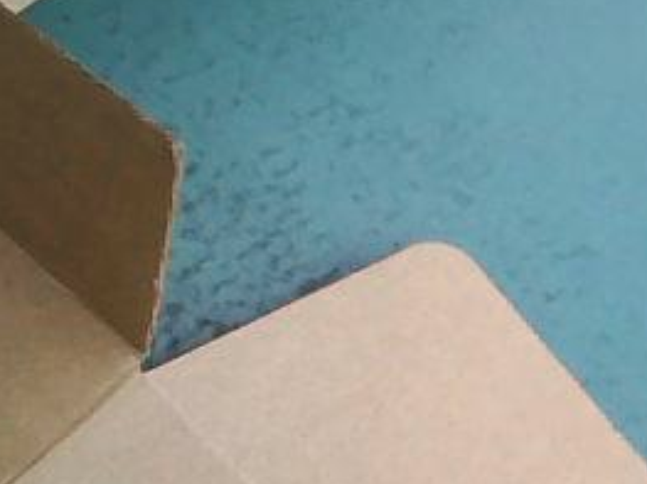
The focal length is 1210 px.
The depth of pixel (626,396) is 0.395 meters.
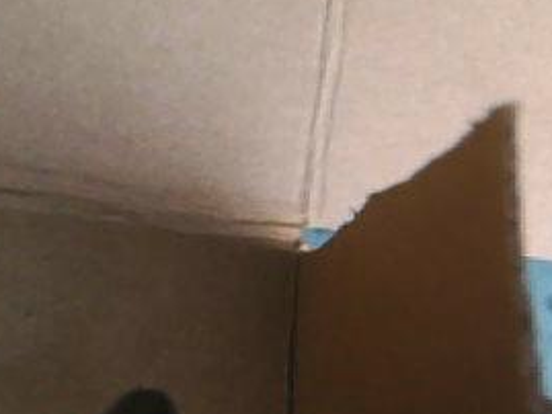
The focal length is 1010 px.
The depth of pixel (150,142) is 0.160 meters.
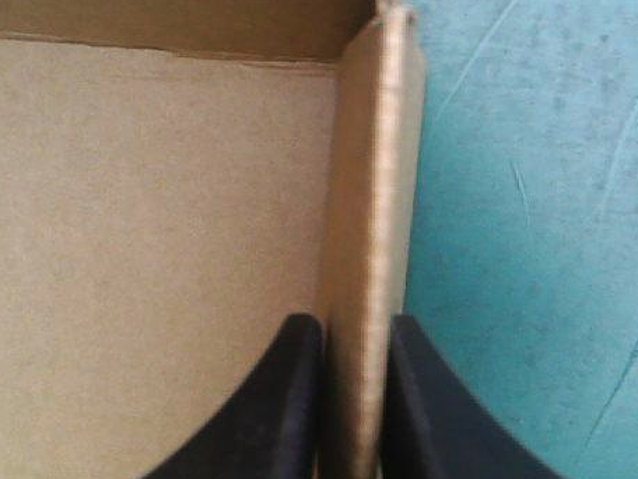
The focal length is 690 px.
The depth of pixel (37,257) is 0.207 meters.
